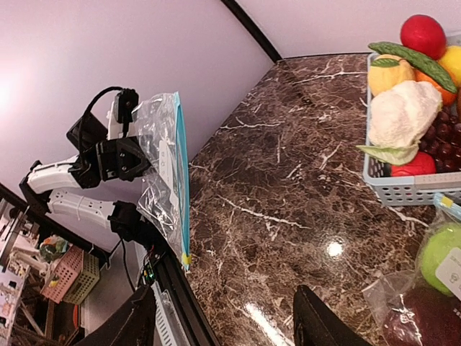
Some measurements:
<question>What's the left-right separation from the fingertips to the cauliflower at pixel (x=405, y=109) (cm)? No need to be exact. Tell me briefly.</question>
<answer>About 20 centimeters to the right, I think.</answer>
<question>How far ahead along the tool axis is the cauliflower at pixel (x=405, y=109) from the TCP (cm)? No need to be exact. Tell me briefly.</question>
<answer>Approximately 16 centimeters.</answer>
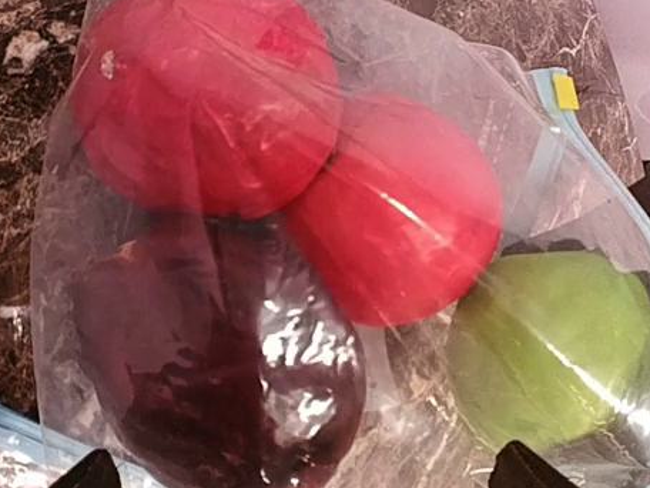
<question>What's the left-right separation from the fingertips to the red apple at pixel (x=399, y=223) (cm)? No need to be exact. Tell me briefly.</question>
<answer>About 2 centimeters to the right, I think.</answer>
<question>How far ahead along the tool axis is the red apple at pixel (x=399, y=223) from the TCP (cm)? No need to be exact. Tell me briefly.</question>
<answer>Approximately 5 centimeters.</answer>
